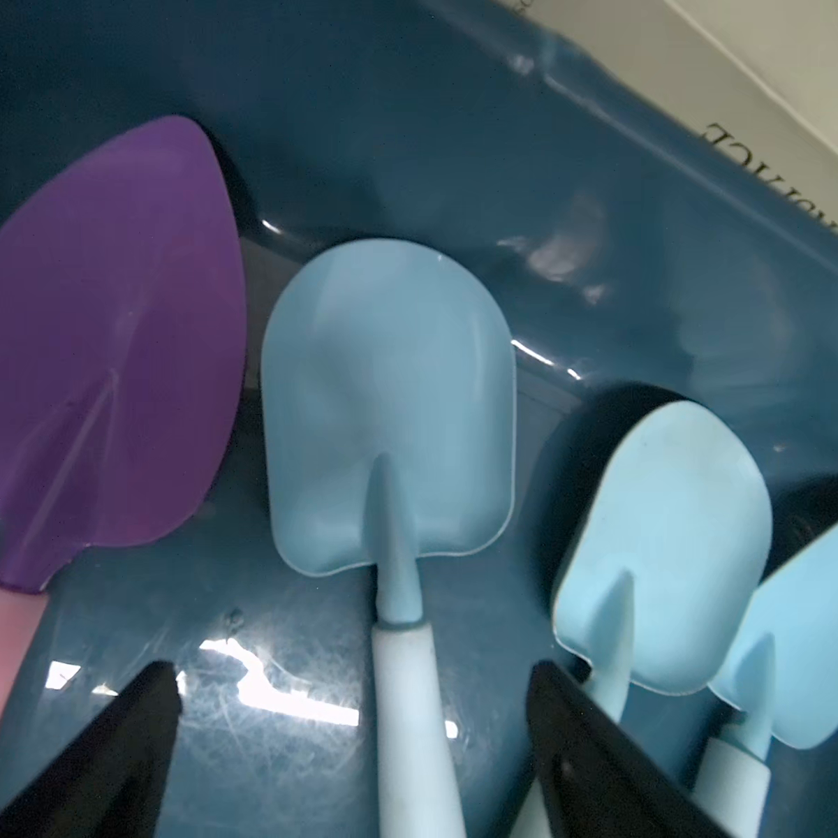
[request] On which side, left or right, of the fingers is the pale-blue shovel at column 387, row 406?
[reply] right
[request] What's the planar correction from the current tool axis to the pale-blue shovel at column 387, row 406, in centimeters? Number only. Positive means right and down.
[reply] 1.0, -3.2
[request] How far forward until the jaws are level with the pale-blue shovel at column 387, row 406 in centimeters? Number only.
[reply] 5.5
